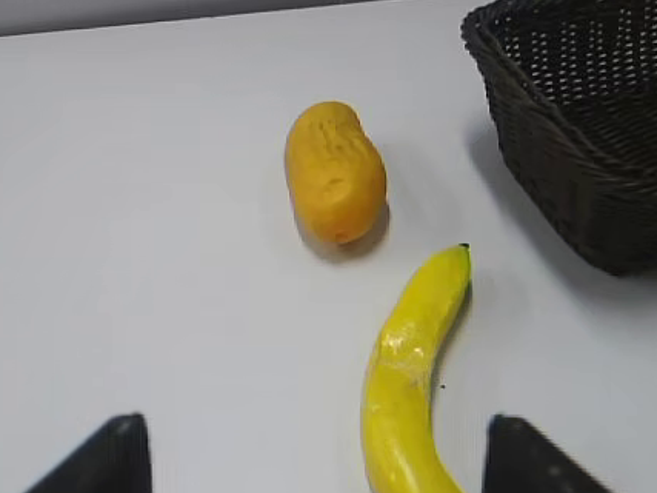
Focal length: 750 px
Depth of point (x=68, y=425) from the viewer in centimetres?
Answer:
40.8 cm.
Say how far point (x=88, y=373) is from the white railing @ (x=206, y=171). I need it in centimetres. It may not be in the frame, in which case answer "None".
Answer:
None
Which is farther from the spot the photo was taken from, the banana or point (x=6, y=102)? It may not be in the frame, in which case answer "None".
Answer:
Point (x=6, y=102).
